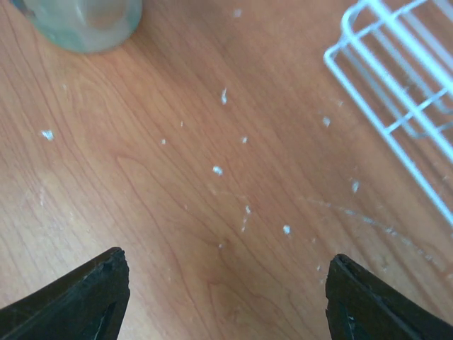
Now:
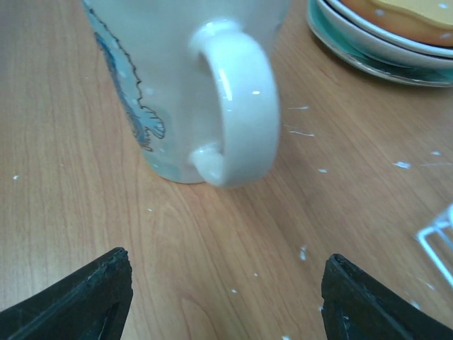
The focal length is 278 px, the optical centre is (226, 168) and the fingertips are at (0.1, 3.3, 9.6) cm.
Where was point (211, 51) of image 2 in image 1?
out of view
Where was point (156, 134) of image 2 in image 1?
out of view
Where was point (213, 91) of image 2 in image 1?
out of view
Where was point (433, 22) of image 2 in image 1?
out of view
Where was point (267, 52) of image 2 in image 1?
out of view
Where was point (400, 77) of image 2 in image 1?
out of view
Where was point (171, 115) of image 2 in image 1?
out of view
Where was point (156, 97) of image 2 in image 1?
out of view
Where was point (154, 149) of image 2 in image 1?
[36, 12]
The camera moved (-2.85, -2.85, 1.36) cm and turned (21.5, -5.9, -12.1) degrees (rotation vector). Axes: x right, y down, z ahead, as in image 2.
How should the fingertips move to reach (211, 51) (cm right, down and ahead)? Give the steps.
In image 1: out of view, so can't triangulate
Estimated depth ≈ 9.0 cm
Right of the camera = (x - centre x) · depth / focal length = (211 - 226) · 9.0 / 278 = -0.5 cm
Down from the camera = (y - centre y) · depth / focal length = (51 - 168) · 9.0 / 278 = -3.8 cm
From the fingertips = (right, down, depth) - fingertips = (-0.5, -3.8, 9.0) - (0.1, 3.3, 9.6) = (-0.6, -7.1, -0.6) cm
Would the fingertips close on that exact spot? no
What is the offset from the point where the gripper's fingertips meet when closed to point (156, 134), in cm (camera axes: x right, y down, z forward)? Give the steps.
In image 1: out of view, so can't triangulate
Estimated depth ≈ 15.0 cm
Right of the camera = (x - centre x) · depth / focal length = (156 - 226) · 15.0 / 278 = -3.8 cm
Down from the camera = (y - centre y) · depth / focal length = (134 - 168) · 15.0 / 278 = -1.8 cm
From the fingertips = (right, down, depth) - fingertips = (-3.8, -1.8, 15.0) - (0.1, 3.3, 9.6) = (-3.9, -5.1, 5.4) cm
Would the fingertips close on that exact spot? no
